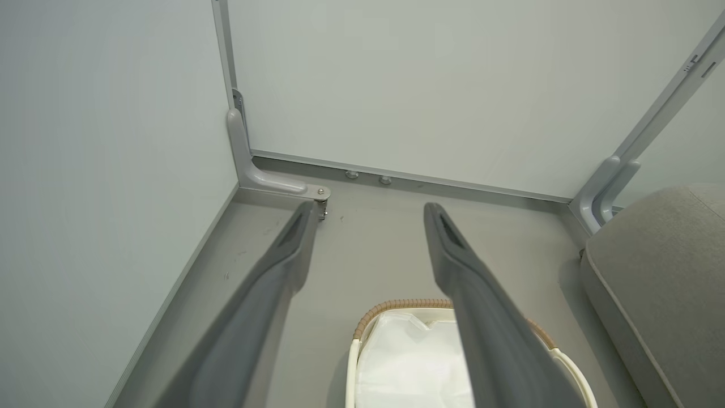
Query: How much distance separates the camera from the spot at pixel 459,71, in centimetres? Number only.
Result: 57.8
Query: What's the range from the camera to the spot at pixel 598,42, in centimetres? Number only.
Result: 52.8
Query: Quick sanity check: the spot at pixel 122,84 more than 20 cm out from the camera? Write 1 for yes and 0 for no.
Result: 1
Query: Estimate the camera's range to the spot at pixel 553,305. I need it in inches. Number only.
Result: 24.0
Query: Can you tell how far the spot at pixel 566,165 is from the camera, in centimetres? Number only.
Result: 72.1
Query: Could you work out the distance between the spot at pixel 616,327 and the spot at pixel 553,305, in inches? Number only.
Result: 4.8
